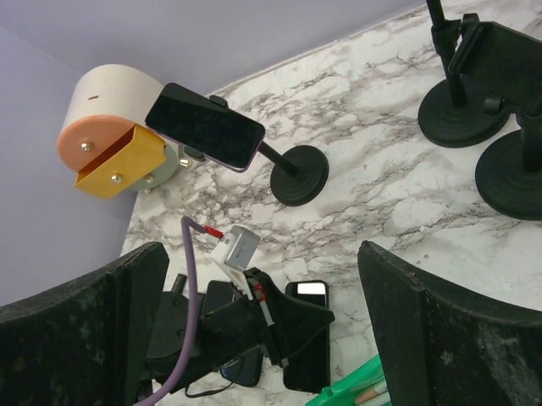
Relative to the gripper, is the stand at 452,120 on the left side?
A: No
B: Yes
Answer:
A
Identify the direction, left or right, in which the phone at 183,116 must move to be horizontally centred in the picture.
A: right
B: left
Answer:
A
